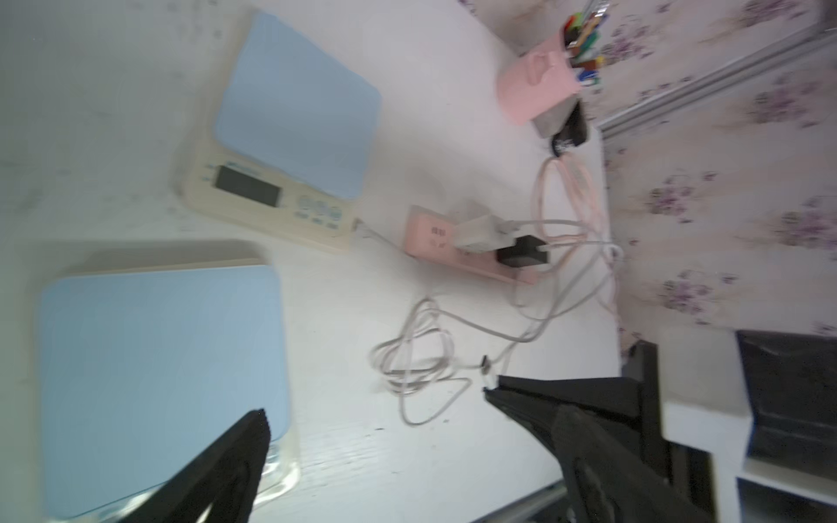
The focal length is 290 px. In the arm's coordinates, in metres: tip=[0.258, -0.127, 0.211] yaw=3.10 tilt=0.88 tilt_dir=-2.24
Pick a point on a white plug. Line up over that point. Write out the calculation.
White plug: at (481, 235)
Spot straight below the gripper: (288, 365)
Error right in the picture ≈ 0.176 m
Error up in the picture ≈ 0.116 m
Picture right, in the arm's axes = (cos(yaw), sin(yaw)) = (cos(3.10), sin(3.10)) = (-0.999, 0.042)
Picture up, in the arm's axes = (-sin(yaw), cos(yaw)) = (-0.042, -0.999)
Move = error right × picture right + error up × picture up = 0.176 × (-0.999, 0.042) + 0.116 × (-0.042, -0.999) = (-0.181, -0.108) m
Goal = tip + move = (0.258, -0.127) + (-0.181, -0.108) = (0.077, -0.235) m
Length of the move = √((-0.181)² + (-0.108)²) = 0.211 m
Lined up to begin with (within 0.02 m)? 0.211 ≥ 0.02, so no
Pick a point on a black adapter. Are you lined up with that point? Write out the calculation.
Black adapter: at (521, 255)
Spot straight below the gripper: (288, 365)
Error right in the picture ≈ 0.260 m
Error up in the picture ≈ 0.108 m
Picture right, in the arm's axes = (cos(yaw), sin(yaw)) = (cos(3.10), sin(3.10)) = (-0.999, 0.042)
Picture up, in the arm's axes = (-sin(yaw), cos(yaw)) = (-0.042, -0.999)
Move = error right × picture right + error up × picture up = 0.260 × (-0.999, 0.042) + 0.108 × (-0.042, -0.999) = (-0.264, -0.097) m
Goal = tip + move = (0.258, -0.127) + (-0.264, -0.097) = (-0.006, -0.224) m
Length of the move = √((-0.264)² + (-0.097)²) = 0.281 m
Lined up (within 0.02 m)? 0.281 ≥ 0.02, so no
